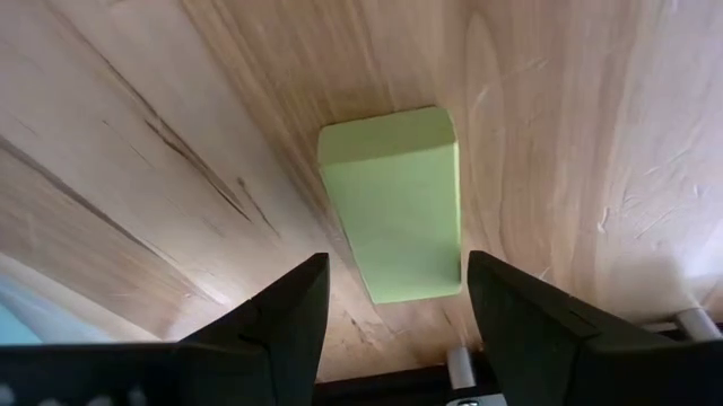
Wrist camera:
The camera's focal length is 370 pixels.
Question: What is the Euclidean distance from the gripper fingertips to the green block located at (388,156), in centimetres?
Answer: 4.4 centimetres

